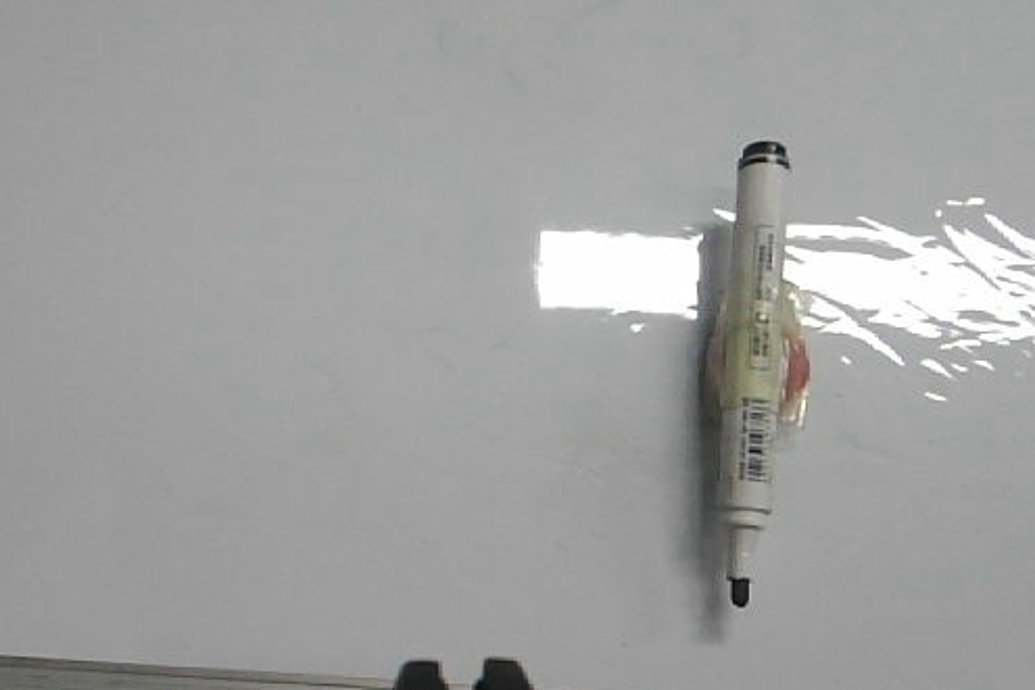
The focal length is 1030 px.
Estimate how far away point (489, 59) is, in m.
0.346
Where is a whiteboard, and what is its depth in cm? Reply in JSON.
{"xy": [249, 326], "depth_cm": 31.6}
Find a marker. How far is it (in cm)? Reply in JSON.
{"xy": [756, 311], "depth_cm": 29.6}
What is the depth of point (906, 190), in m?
0.336
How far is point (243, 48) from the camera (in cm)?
34.4
